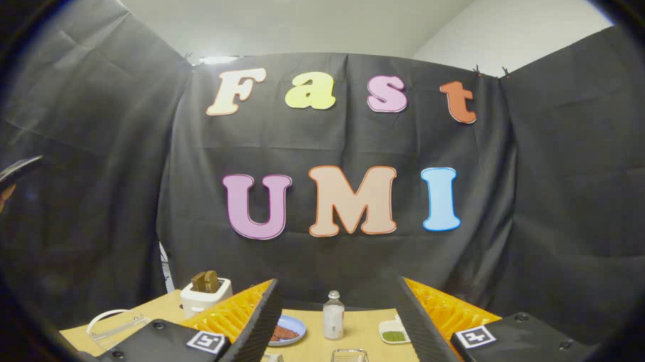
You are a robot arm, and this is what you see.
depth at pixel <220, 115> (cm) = 108.2
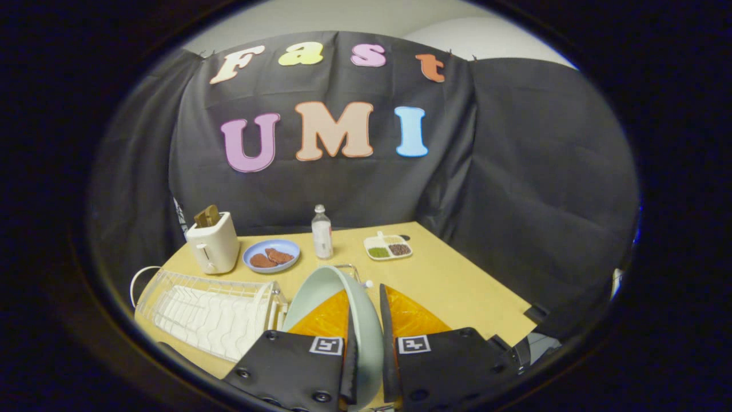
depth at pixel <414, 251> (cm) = 65.3
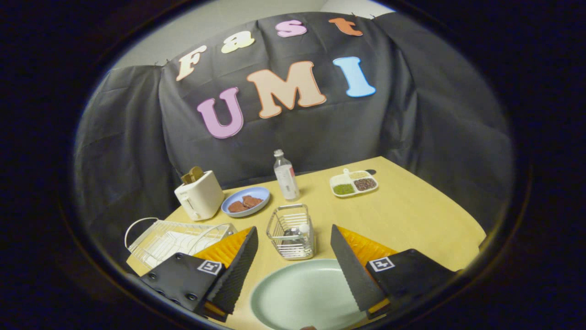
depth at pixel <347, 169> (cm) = 61.3
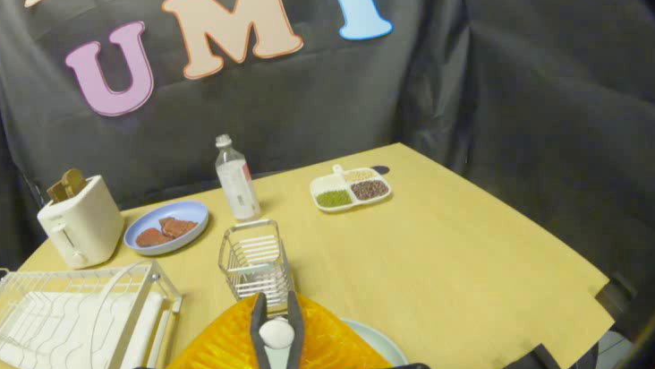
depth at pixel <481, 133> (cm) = 93.0
